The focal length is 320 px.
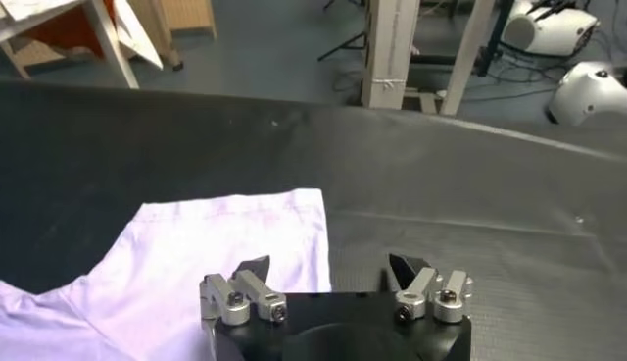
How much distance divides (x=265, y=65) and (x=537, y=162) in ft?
6.843

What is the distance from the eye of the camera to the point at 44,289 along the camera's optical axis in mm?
222

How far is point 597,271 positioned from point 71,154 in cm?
46.2

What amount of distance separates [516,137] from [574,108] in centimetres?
157.8

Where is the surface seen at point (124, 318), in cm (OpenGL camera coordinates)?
(-12.3, -8.5, -20.5)

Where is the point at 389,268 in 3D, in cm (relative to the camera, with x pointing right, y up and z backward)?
(5.3, -5.8, -23.0)

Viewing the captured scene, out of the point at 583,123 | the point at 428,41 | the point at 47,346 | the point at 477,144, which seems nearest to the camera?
the point at 47,346

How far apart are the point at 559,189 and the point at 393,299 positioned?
0.709ft

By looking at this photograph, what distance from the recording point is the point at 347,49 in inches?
89.55

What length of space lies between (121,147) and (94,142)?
0.108ft

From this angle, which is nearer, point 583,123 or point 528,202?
point 528,202

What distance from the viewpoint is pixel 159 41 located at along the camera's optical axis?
193.6 cm

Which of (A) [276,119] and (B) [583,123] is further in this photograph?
(B) [583,123]

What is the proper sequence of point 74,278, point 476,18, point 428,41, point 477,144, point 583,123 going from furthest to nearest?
point 428,41 → point 583,123 → point 476,18 → point 477,144 → point 74,278

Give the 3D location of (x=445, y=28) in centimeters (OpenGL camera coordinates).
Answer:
(100.6, 121.9, -248.4)

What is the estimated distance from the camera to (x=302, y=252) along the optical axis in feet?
0.775

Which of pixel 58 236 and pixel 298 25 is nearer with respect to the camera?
pixel 58 236

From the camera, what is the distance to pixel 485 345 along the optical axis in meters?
0.195

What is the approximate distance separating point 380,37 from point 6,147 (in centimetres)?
91.1

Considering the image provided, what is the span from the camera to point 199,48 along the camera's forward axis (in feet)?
7.688

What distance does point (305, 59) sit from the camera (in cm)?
219.8

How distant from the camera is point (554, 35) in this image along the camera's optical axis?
201.6cm

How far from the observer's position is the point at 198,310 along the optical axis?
0.209 meters
